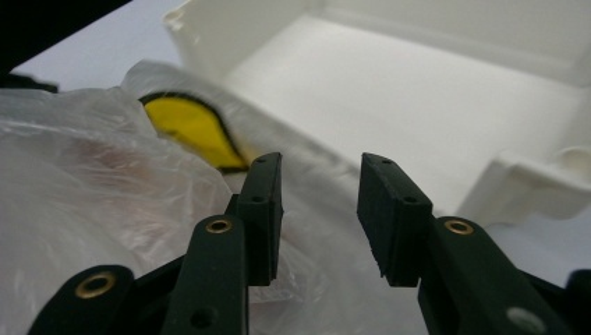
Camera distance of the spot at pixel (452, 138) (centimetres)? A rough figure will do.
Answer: About 22 centimetres.
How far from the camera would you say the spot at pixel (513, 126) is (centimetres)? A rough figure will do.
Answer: About 21 centimetres.
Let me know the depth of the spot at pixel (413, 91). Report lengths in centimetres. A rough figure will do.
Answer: About 25 centimetres.
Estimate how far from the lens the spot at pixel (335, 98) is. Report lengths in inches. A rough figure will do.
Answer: About 10 inches.
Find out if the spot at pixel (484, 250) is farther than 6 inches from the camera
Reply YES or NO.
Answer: NO.
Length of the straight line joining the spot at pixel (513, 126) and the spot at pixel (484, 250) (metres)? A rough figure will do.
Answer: About 0.19 metres.
